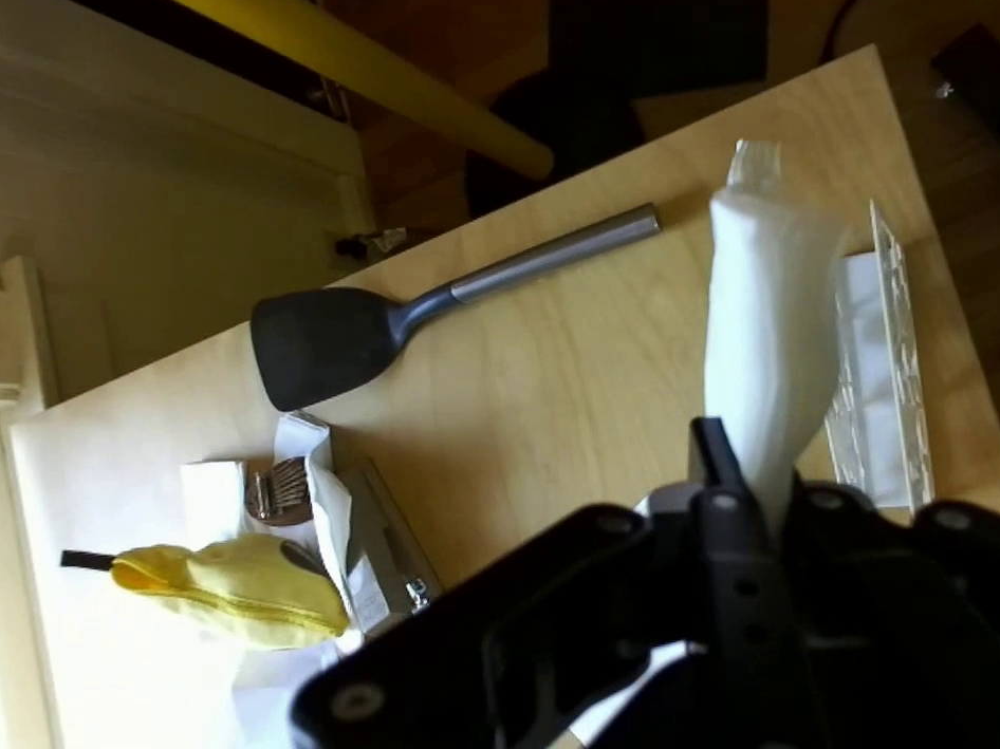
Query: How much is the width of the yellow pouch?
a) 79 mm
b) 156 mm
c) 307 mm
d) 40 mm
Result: a
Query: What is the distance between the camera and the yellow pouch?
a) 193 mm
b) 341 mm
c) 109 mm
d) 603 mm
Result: d
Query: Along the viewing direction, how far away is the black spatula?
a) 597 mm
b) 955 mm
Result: a
